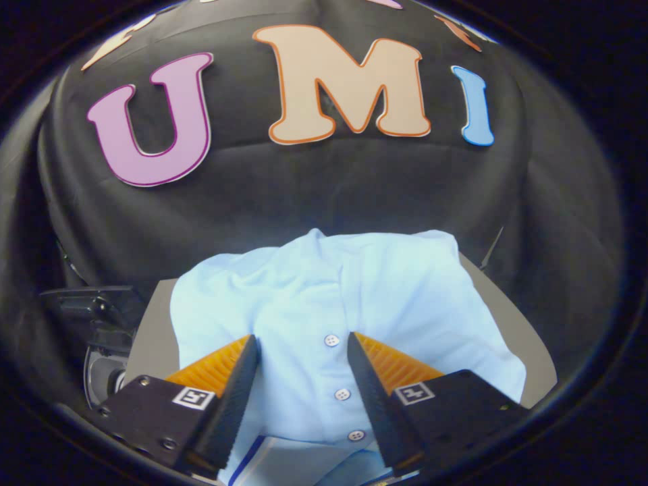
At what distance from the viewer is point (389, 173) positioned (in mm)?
408

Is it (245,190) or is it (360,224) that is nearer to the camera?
(245,190)

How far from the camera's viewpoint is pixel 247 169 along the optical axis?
0.346 meters

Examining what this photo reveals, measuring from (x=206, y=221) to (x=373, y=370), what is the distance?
0.413 metres

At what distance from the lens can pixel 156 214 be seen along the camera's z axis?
1.158 ft

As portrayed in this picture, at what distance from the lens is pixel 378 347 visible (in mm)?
114

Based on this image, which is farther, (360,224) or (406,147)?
(360,224)

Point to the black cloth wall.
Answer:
(300, 196)

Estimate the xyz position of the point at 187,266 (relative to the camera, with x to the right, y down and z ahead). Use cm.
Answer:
(-31.6, 6.0, 44.1)

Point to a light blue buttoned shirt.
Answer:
[341,304]

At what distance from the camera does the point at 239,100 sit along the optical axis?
26.2cm

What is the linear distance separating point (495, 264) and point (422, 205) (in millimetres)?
702

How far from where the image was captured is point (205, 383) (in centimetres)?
7.0

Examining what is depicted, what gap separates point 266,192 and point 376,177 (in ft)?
0.696

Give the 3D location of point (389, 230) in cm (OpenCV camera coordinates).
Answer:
(15.2, -3.4, 50.0)

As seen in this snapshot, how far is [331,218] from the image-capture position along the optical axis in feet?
1.457

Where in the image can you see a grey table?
[516, 324]

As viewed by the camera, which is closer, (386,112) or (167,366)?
(167,366)

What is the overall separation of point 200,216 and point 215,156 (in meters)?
0.140

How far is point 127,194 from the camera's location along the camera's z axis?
0.305 m
